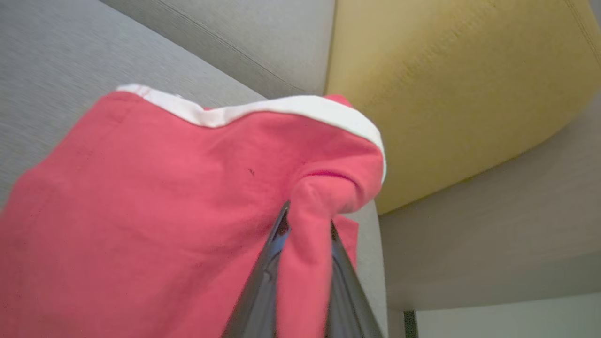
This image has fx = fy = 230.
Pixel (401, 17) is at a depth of 39.5 cm.
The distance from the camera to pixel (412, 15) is 36.8 cm.
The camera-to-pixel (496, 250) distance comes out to 40.3 cm.
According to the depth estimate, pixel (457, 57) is 30.0 cm from the camera.
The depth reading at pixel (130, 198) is 13.4 cm.
